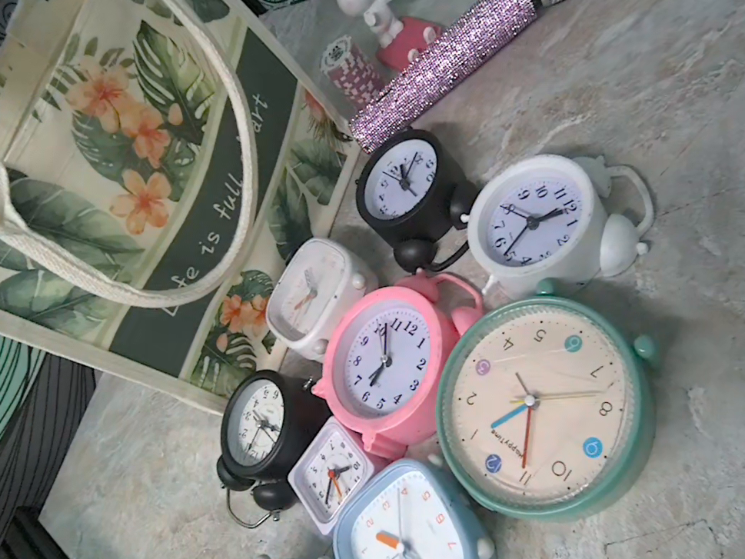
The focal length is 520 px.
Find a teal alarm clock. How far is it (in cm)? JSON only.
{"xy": [547, 418], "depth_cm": 30.8}
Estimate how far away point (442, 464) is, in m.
0.339
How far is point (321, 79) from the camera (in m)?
0.496
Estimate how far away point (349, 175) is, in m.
0.530
